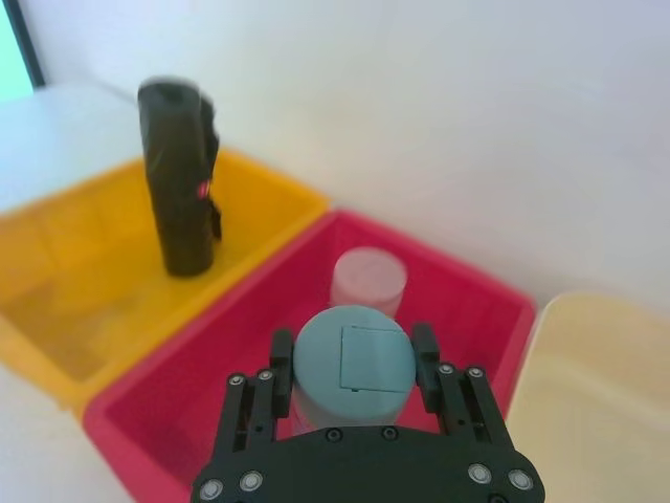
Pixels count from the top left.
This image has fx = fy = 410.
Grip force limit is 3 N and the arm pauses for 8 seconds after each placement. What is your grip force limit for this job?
The grip force limit is 3 N.

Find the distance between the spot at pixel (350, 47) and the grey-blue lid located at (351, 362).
31.0 centimeters

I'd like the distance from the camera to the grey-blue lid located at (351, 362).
15.3 centimeters

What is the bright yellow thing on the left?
An open bin.

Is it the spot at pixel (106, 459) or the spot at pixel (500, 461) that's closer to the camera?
the spot at pixel (500, 461)

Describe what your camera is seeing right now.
A gripper holds a round object with a grey-blue top over a red bin, with a yellow bin holding a dark upright object on the left and a cream-coloured container on the right.

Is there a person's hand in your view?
No, there isn't.

